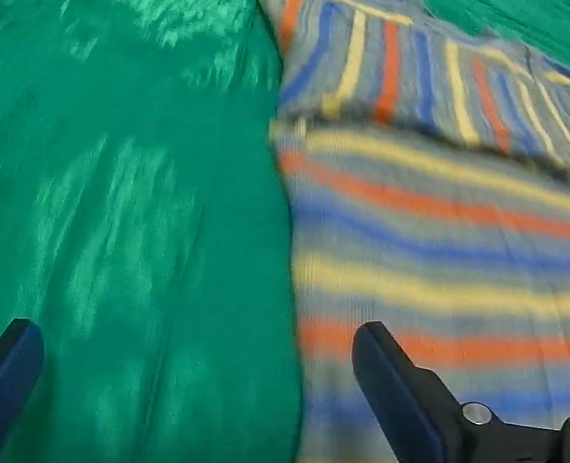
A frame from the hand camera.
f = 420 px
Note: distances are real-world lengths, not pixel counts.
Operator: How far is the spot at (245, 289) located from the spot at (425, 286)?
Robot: 8.1 cm or so.
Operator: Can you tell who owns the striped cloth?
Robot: No, the photo can't show that
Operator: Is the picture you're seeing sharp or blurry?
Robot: The picture is blurry, with the fabrics looking smeared as if by motion.
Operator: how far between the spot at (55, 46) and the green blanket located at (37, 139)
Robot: It's about 7.9 cm.
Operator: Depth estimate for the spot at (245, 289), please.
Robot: 15.7 cm from the camera.
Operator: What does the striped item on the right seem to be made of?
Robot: Soft fabric
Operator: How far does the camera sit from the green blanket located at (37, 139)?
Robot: Roughly 16.7 cm.
